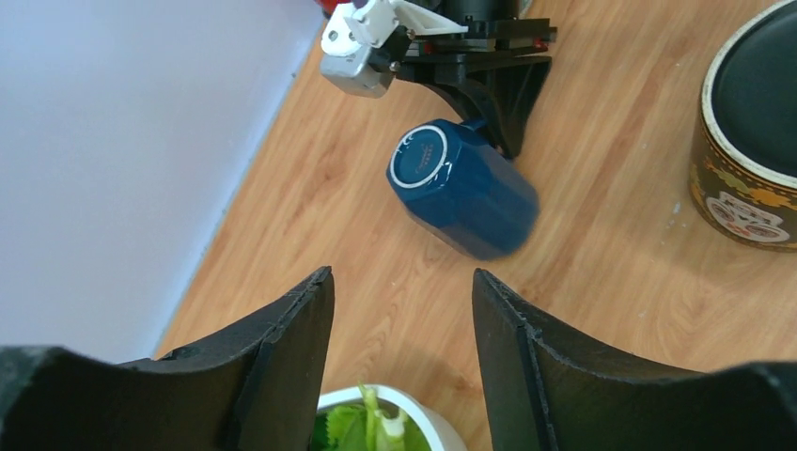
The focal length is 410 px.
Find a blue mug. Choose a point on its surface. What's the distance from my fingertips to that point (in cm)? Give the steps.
Where the fingertips would meet: pixel (401, 277), depth ≈ 14.9 cm
Blue mug: pixel (469, 197), depth ≈ 27.1 cm
Forward = object depth - fingertip depth = 27.1 - 14.9 = 12.2 cm
Right of the fingertips ≈ 4.4 cm
Down from the fingertips ≈ -3.8 cm
Total distance = √(forward² + right² + down²) = √(12.2² + 4.4² + (-3.8)²) = 13.5 cm
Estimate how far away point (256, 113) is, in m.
0.582
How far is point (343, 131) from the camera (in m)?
0.490
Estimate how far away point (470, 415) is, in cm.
32.5
